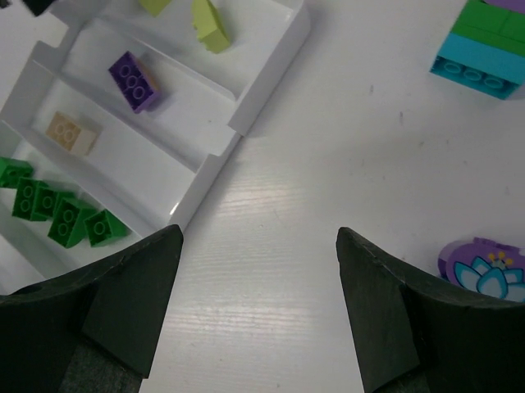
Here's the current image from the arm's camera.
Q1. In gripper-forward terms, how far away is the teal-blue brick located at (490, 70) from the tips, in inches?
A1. 6 in

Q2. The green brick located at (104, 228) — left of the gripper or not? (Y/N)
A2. Y

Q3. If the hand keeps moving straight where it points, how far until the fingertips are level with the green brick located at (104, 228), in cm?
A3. 10 cm

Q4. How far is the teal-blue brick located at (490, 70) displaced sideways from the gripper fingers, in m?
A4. 0.17 m to the right

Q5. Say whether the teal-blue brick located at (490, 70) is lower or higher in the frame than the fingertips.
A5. higher

